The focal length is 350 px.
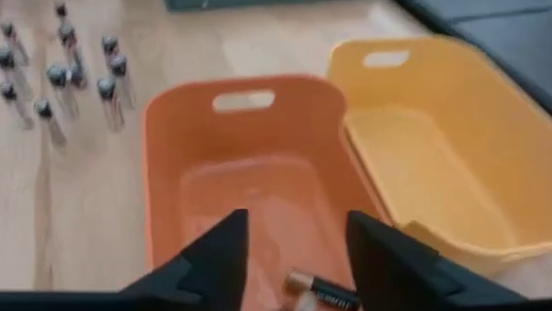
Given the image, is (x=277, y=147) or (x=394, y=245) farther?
(x=277, y=147)

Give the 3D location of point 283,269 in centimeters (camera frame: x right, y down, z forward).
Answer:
(0.5, 8.0, 24.0)

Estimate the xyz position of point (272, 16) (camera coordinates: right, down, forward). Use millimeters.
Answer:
(-5, -189, 470)

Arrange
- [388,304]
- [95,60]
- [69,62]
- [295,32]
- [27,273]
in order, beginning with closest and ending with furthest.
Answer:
1. [388,304]
2. [27,273]
3. [69,62]
4. [95,60]
5. [295,32]

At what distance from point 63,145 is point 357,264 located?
0.922 feet

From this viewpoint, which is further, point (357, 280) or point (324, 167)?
point (324, 167)

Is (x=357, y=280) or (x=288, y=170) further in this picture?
(x=288, y=170)

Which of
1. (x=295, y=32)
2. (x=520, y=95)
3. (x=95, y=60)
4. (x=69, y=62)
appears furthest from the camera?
(x=295, y=32)

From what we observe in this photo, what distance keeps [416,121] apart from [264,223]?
200 millimetres

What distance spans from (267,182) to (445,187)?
0.516 feet

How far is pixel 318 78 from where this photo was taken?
0.849 feet

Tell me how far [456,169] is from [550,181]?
7.6cm

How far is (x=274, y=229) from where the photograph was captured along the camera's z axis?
258 mm

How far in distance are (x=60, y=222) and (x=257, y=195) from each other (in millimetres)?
145

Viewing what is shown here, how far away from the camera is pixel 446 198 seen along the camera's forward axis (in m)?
0.298

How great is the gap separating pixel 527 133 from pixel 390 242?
250 mm

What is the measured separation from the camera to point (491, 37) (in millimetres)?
2324

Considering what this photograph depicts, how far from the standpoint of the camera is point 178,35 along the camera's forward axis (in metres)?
0.415

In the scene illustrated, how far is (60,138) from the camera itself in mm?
286

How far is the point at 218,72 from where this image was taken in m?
0.376

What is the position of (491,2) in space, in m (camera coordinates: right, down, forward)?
(1.646, -1.164, 2.665)

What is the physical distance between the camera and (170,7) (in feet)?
1.480

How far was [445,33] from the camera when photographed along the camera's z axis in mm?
475
